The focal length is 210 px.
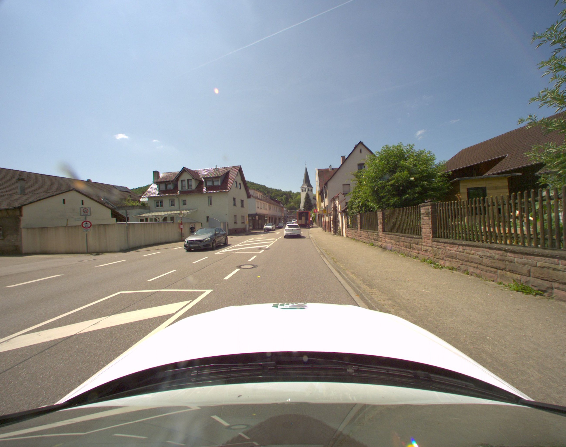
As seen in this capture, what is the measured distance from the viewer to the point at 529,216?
373cm

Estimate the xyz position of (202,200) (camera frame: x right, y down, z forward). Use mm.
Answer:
(-12867, -3643, 34066)

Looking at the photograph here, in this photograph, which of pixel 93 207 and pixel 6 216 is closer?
pixel 6 216

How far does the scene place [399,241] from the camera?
27.3 ft

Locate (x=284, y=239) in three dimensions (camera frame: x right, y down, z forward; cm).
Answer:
(11, 144, 1988)

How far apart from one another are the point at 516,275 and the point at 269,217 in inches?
2181

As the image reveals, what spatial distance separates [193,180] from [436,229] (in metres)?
34.6

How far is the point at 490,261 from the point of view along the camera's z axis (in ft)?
14.3

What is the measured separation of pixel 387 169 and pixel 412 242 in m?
4.50

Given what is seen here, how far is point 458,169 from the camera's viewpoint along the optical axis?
23581mm

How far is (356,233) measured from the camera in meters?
14.6

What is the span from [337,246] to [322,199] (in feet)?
88.1

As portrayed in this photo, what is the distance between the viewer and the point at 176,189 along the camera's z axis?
35207mm

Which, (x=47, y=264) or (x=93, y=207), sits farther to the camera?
(x=93, y=207)

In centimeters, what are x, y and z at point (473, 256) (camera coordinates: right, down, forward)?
(438, 74, 480)

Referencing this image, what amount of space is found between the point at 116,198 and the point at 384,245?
4226cm

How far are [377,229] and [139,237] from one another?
1785 cm

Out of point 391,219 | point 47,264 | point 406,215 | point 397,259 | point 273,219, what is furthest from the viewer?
point 273,219

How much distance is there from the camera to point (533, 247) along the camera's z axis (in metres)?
3.74

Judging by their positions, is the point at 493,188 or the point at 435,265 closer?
the point at 435,265

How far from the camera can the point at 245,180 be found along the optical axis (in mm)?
39709

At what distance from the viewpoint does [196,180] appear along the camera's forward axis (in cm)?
3499

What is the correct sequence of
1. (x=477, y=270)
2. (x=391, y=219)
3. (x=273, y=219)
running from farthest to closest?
(x=273, y=219), (x=391, y=219), (x=477, y=270)
